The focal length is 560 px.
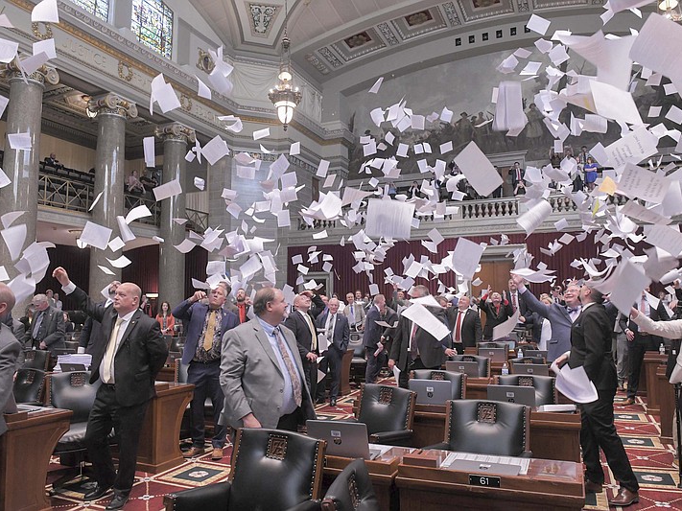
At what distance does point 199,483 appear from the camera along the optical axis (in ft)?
13.7

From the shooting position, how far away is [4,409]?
2858mm

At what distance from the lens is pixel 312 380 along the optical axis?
6.45 metres

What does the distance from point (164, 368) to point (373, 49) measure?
15.9m

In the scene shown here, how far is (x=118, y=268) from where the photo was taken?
506 inches

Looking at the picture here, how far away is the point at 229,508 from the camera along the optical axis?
7.68 ft

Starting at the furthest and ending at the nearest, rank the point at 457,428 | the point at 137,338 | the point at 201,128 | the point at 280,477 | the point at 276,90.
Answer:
the point at 201,128
the point at 276,90
the point at 137,338
the point at 457,428
the point at 280,477

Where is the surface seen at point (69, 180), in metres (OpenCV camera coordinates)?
(-6.23, -1.72, 12.89)

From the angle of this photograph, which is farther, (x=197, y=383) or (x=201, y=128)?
(x=201, y=128)

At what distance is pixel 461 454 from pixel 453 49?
17978 mm

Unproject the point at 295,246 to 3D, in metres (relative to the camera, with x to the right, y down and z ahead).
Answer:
(-1.44, -0.28, 17.91)

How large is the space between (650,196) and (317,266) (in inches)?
627

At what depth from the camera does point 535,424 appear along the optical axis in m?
3.53

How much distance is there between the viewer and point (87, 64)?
11571 millimetres

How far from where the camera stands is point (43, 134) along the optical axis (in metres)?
16.3

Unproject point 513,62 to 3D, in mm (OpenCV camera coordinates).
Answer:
(1334, -1489, 4285)

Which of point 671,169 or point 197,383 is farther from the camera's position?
point 671,169

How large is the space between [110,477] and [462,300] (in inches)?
246

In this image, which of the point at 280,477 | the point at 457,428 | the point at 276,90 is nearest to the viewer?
the point at 280,477

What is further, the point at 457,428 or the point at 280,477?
the point at 457,428

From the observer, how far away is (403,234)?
3.19 m

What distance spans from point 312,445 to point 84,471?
306 cm

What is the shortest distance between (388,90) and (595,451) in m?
17.6
